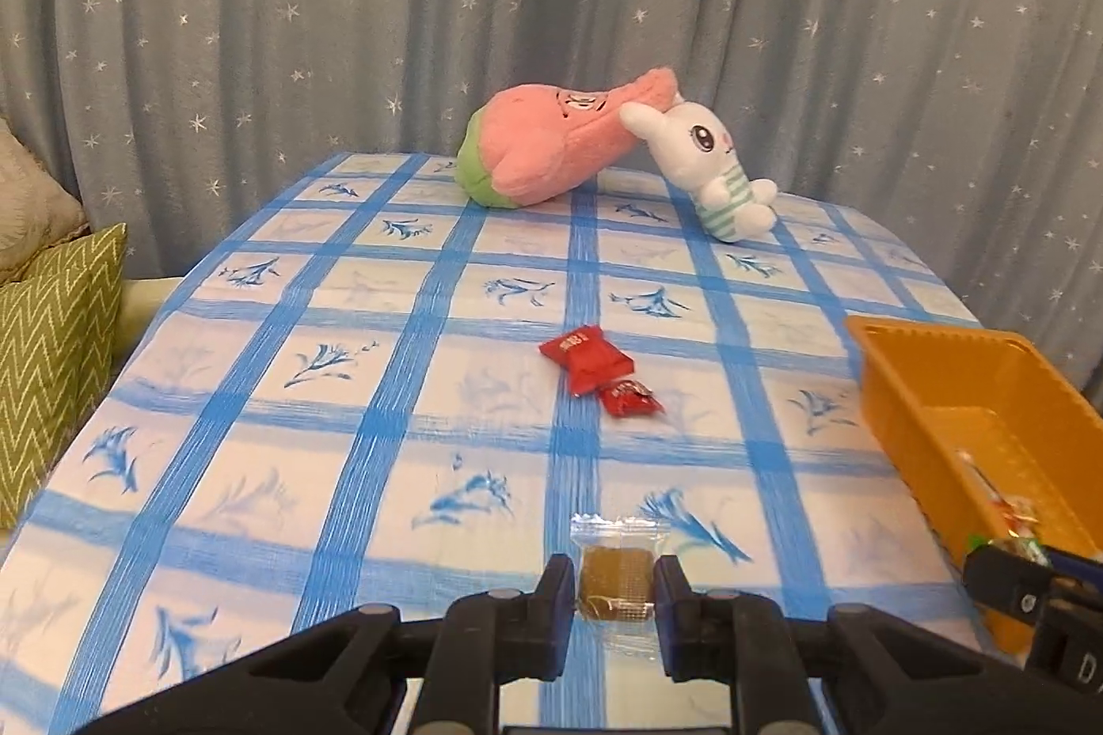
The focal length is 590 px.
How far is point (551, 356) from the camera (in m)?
0.396
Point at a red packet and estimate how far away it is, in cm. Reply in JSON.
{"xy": [625, 397], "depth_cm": 35.8}
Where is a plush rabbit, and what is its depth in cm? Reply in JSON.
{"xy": [692, 147], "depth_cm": 51.4}
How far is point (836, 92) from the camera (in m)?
0.739
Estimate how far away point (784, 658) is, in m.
0.078
